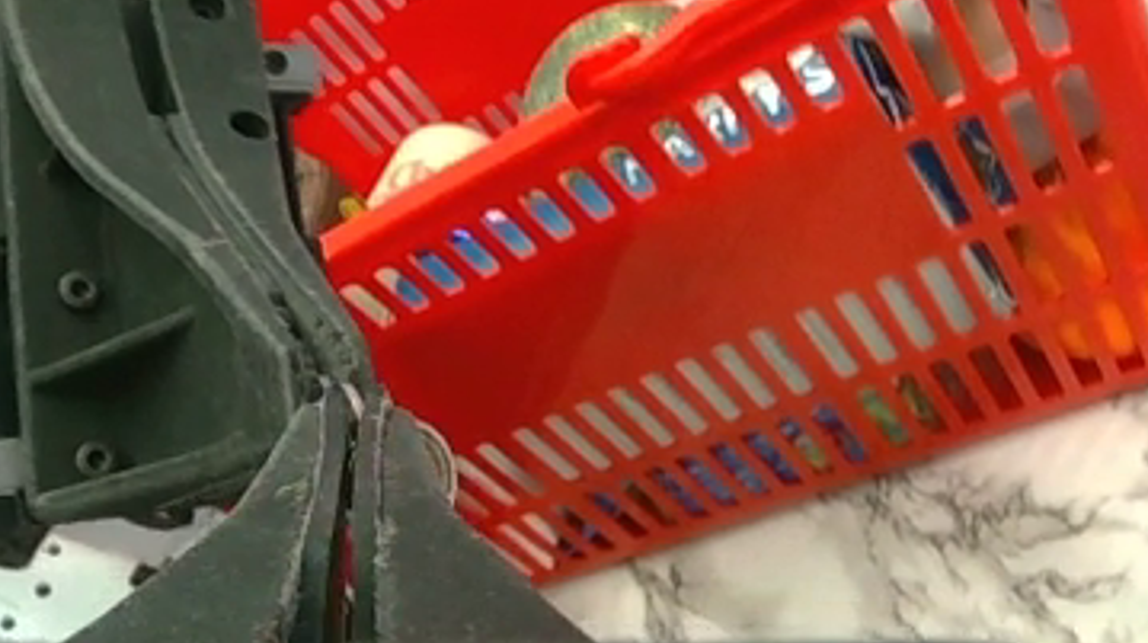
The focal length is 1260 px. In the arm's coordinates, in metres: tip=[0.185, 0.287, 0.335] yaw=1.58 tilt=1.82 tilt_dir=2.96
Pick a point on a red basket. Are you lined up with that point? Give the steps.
Red basket: pixel (727, 286)
Going straight down, the gripper lands: below the image
Offset right in the image ≈ 0.012 m
Offset up in the image ≈ 0.248 m
Image right, in the arm's axes = (cos(yaw), sin(yaw)) = (cos(1.58), sin(1.58)) = (-0.009, 1.000)
Image up, in the arm's axes = (-sin(yaw), cos(yaw)) = (-1.000, -0.009)
Move = offset right × image right + offset up × image up = 0.012 × (-0.009, 1.000) + 0.248 × (-1.000, -0.009) = (-0.248, 0.010) m
Goal = tip + move = (0.185, 0.287) + (-0.248, 0.010) = (-0.063, 0.297) m
Length of the move = √((-0.248)² + 0.010²) = 0.248 m
Lined up (within 0.02 m)? 0.248 ≥ 0.02, so no
